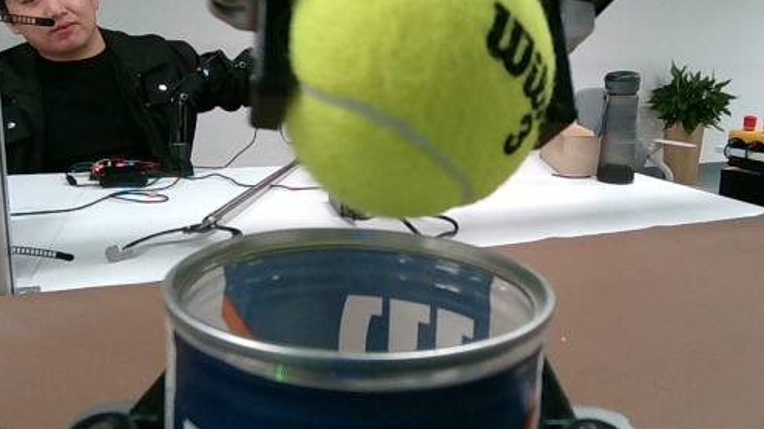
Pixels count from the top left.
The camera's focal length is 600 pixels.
Prompt: What is the current distance between the fingertips and the yellow tennis ball at (415, 68) (metres)?
Response: Approx. 0.090m.

